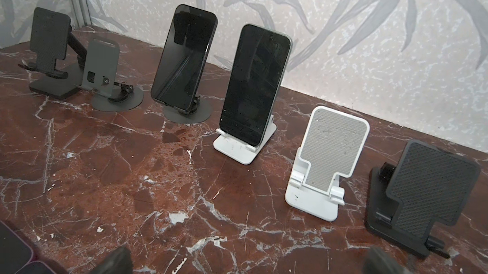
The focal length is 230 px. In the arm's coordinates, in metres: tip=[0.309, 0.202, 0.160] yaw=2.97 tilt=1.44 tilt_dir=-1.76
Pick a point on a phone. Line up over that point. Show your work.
Phone: at (184, 56)
Where the gripper would land: below the image
Error right in the image ≈ -0.097 m
Error up in the image ≈ 0.305 m
Image right, in the arm's axes = (cos(yaw), sin(yaw)) = (cos(2.97), sin(2.97)) = (-0.985, 0.171)
Image up, in the arm's axes = (-sin(yaw), cos(yaw)) = (-0.171, -0.985)
Move = error right * image right + error up * image up = -0.097 * (-0.985, 0.171) + 0.305 * (-0.171, -0.985) = (0.043, -0.317) m
Target = tip + move = (0.309, 0.202) + (0.043, -0.317) = (0.352, -0.115) m
Distance to move = sqrt(0.043^2 + (-0.317)^2) = 0.320 m
Lined up before the move (within 0.02 m)? 0.320 >= 0.02, so no
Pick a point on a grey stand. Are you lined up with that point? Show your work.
Grey stand: at (104, 73)
Where the gripper would land: below the image
Error right in the image ≈ -0.219 m
Error up in the image ≈ 0.294 m
Image right, in the arm's axes = (cos(yaw), sin(yaw)) = (cos(2.97), sin(2.97)) = (-0.985, 0.171)
Image up, in the arm's axes = (-sin(yaw), cos(yaw)) = (-0.171, -0.985)
Move = error right * image right + error up * image up = -0.219 * (-0.985, 0.171) + 0.294 * (-0.171, -0.985) = (0.165, -0.327) m
Target = tip + move = (0.309, 0.202) + (0.165, -0.327) = (0.474, -0.125) m
Distance to move = sqrt(0.165^2 + (-0.327)^2) = 0.366 m
Lined up (within 0.02 m)? 0.366 >= 0.02, so no
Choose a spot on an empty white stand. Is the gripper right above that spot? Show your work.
Empty white stand: at (324, 167)
Where the gripper would land: below the image
Error right in the image ≈ 0.105 m
Error up in the image ≈ 0.161 m
Image right, in the arm's axes = (cos(yaw), sin(yaw)) = (cos(2.97), sin(2.97)) = (-0.985, 0.171)
Image up, in the arm's axes = (-sin(yaw), cos(yaw)) = (-0.171, -0.985)
Move = error right * image right + error up * image up = 0.105 * (-0.985, 0.171) + 0.161 * (-0.171, -0.985) = (-0.131, -0.141) m
Target = tip + move = (0.309, 0.202) + (-0.131, -0.141) = (0.178, 0.061) m
Distance to move = sqrt((-0.131)^2 + (-0.141)^2) = 0.192 m
Lined up (within 0.02 m)? 0.192 >= 0.02, so no
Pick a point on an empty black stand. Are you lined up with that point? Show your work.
Empty black stand: at (425, 191)
Where the gripper would land: below the image
Error right in the image ≈ 0.203 m
Error up in the image ≈ 0.123 m
Image right, in the arm's axes = (cos(yaw), sin(yaw)) = (cos(2.97), sin(2.97)) = (-0.985, 0.171)
Image up, in the arm's axes = (-sin(yaw), cos(yaw)) = (-0.171, -0.985)
Move = error right * image right + error up * image up = 0.203 * (-0.985, 0.171) + 0.123 * (-0.171, -0.985) = (-0.221, -0.086) m
Target = tip + move = (0.309, 0.202) + (-0.221, -0.086) = (0.088, 0.116) m
Distance to move = sqrt((-0.221)^2 + (-0.086)^2) = 0.237 m
Lined up (within 0.02 m)? 0.237 >= 0.02, so no
